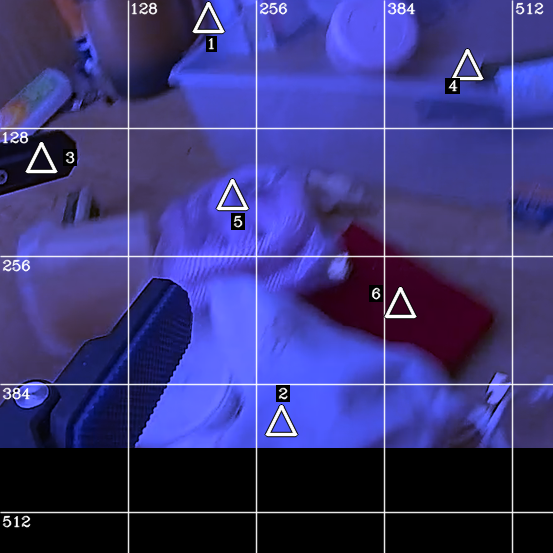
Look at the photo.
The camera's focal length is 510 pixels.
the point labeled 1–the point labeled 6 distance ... 333mm
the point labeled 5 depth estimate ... 271mm
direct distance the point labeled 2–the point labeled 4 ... 297mm
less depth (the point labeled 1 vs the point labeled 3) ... The point labeled 3
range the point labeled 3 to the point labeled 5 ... 112mm
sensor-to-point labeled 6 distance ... 208mm
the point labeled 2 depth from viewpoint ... 135mm
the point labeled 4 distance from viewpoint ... 338mm
